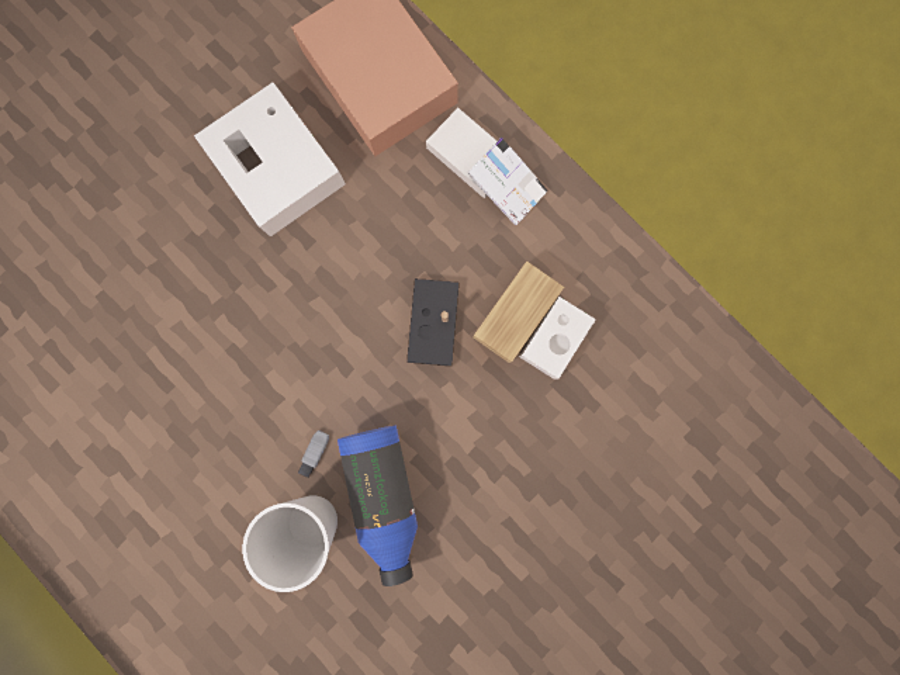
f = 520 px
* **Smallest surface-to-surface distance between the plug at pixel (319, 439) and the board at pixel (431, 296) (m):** 0.108
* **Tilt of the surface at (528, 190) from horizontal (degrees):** 20
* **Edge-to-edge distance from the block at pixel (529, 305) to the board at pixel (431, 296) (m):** 0.019
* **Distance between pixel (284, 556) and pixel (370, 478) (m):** 0.111
